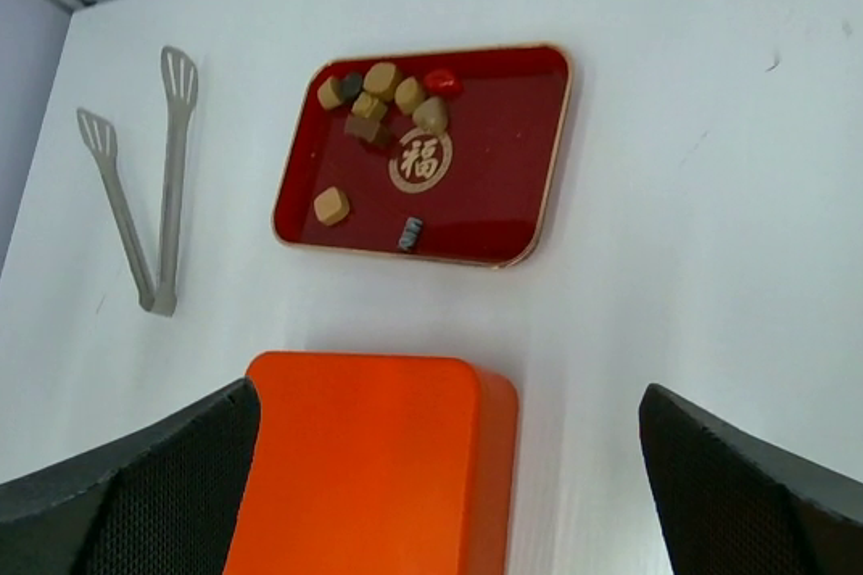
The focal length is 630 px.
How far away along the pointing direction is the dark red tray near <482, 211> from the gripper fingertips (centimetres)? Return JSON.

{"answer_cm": 27.2}

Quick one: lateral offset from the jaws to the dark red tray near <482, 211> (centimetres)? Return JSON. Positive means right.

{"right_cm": 1.9}

